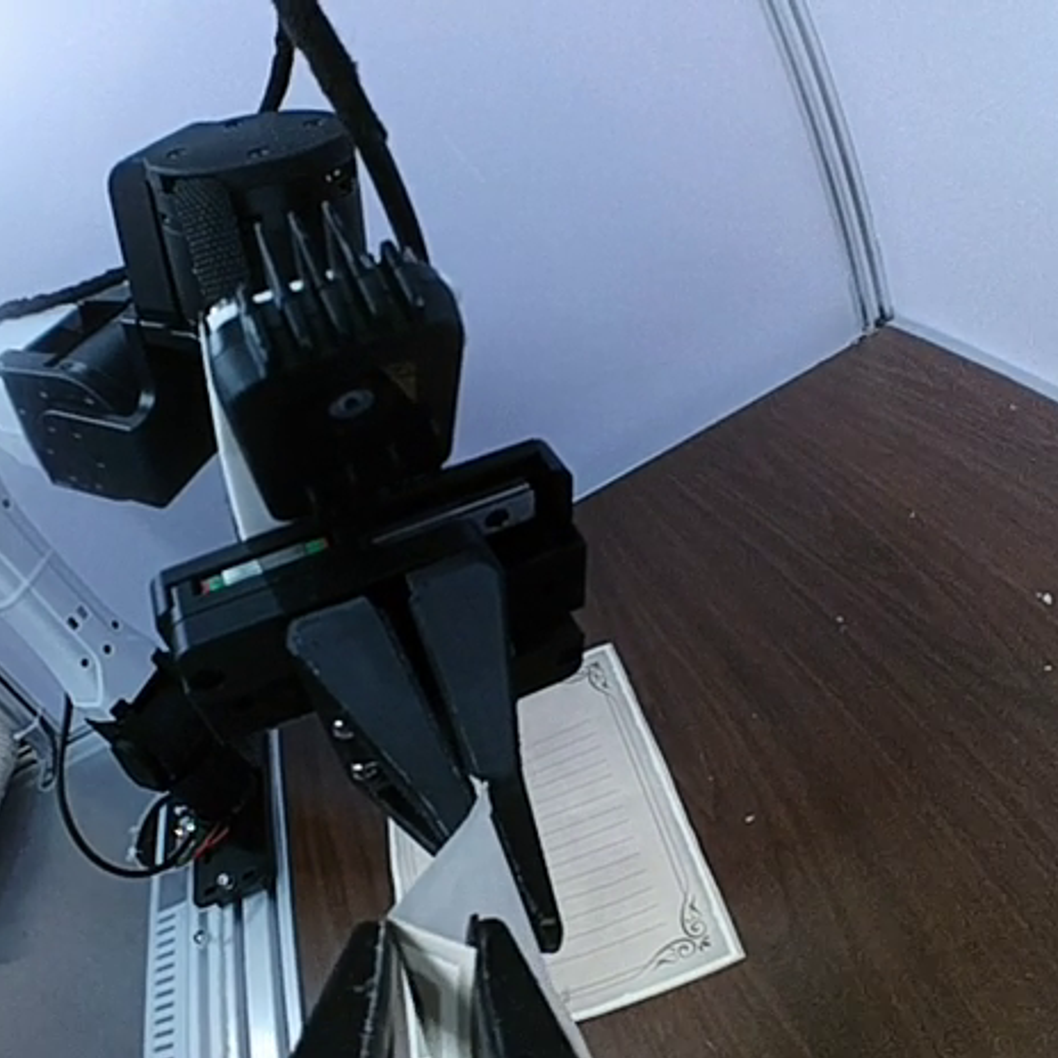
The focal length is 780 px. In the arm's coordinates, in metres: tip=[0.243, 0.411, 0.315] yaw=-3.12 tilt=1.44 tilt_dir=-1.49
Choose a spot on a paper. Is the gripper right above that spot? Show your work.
Paper: pixel (464, 913)
Spot straight below the gripper: (428, 956)
Gap right in the image ~ 0.007 m
Gap up in the image ~ 0.002 m
Image right, in the arm's axes = (cos(yaw), sin(yaw)) = (cos(-3.12), sin(-3.12)) = (-1.000, -0.022)
Image up, in the arm's axes = (-sin(yaw), cos(yaw)) = (0.022, -1.000)
Move = gap right * image right + gap up * image up = 0.007 * (-1.000, -0.022) + 0.002 * (0.022, -1.000) = (-0.007, -0.002) m
Goal = tip + move = (0.243, 0.411) + (-0.007, -0.002) = (0.236, 0.409) m
Distance to move = sqrt((-0.007)**2 + (-0.002)**2) = 0.007 m
Lined up (within 0.02 m)? 0.007 < 0.02, so yes
